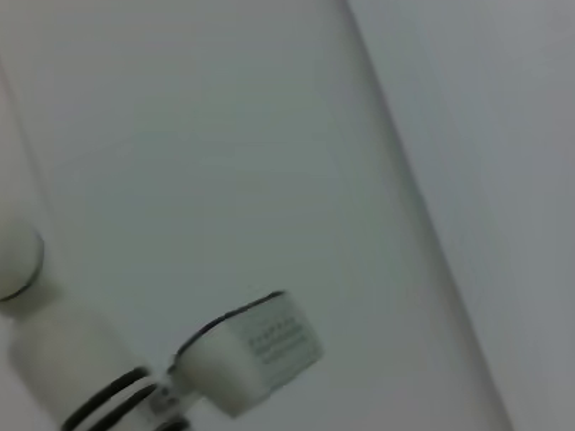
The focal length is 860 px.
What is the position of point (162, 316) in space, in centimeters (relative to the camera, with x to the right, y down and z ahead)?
(-12.9, 10.5, 88.1)

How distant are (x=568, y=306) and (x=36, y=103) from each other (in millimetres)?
562

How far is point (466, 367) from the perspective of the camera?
956 mm

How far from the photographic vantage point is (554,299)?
2.728 feet

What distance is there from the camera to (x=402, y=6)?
94.5cm

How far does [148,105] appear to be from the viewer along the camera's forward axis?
920 millimetres

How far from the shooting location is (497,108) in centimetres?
84.4

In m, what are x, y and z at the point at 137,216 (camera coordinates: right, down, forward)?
(-0.157, 0.001, 0.895)

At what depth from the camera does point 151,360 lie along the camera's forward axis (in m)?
0.871

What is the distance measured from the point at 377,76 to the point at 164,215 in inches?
11.73

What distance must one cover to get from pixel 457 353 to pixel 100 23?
526 mm

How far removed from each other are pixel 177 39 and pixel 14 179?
0.762ft

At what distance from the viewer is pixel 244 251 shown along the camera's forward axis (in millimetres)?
917

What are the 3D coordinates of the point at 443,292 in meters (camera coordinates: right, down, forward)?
(0.172, 0.086, 0.965)

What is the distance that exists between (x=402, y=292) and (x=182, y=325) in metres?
0.246

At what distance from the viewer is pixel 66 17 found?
2.998 feet

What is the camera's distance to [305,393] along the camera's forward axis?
0.905 metres

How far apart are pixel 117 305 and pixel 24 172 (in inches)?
6.50
